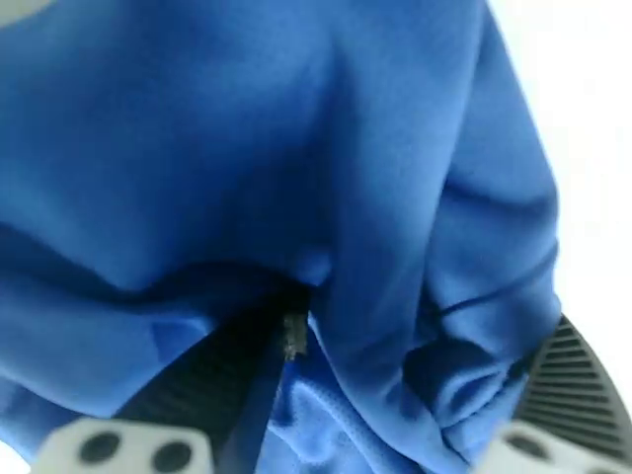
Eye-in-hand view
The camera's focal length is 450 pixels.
how far away is point (x=494, y=195) from the blue shirt at pixel (x=296, y=148) Answer: 1.8 inches
I'd like the distance from the camera to point (x=325, y=106). Answer: 3.7 inches
i need the depth for the blue shirt at pixel (x=296, y=148) Answer: 4.0 inches
I'd like the distance from the camera to point (x=300, y=163). Answer: 4.1 inches
For this image, determine the depth of point (x=118, y=18). Answer: 3.4 inches
what is distance of point (x=455, y=252) to the camera Answer: 4.2 inches
Distance, point (x=300, y=163) to point (x=455, y=252)? Answer: 1.7 inches
